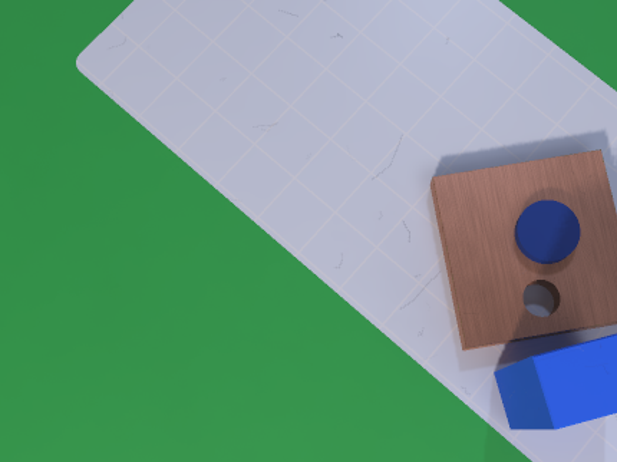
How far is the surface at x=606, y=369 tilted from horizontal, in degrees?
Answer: About 0°
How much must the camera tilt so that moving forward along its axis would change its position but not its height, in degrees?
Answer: About 75°
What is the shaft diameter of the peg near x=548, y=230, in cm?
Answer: About 3.5 centimeters
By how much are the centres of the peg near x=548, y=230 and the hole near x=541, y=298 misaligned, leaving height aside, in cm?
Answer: About 3.7 centimeters
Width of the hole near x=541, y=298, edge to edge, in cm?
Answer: About 2.1 centimeters
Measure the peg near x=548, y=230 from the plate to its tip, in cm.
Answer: About 0.8 centimeters
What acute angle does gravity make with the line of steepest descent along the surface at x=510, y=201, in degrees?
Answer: About 90°
